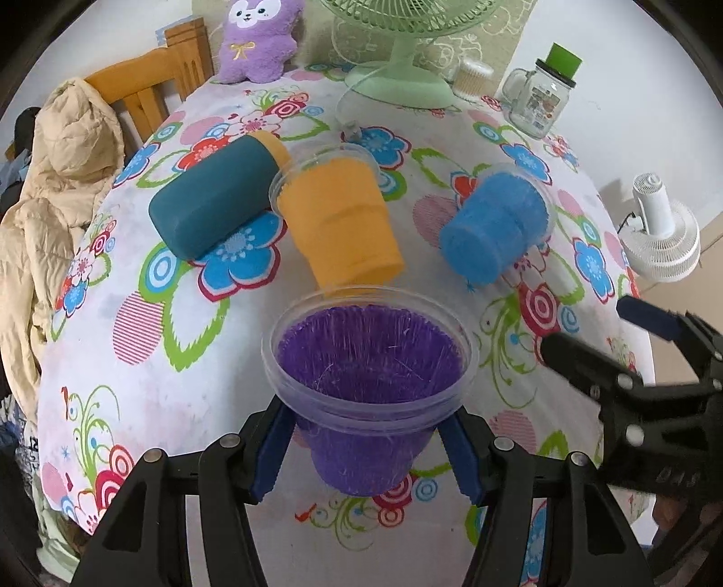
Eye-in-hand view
the depth at the floral tablecloth seen at 181,361?
1) 0.159 m
2) 0.093 m
3) 0.054 m
4) 0.032 m
1
What depth would a depth sensor at the camera report for the spot at 280,267?
1) 0.193 m
2) 0.356 m
1
Depth of the spot at 384,431 from the viewer?
1) 0.088 m
2) 0.043 m
1
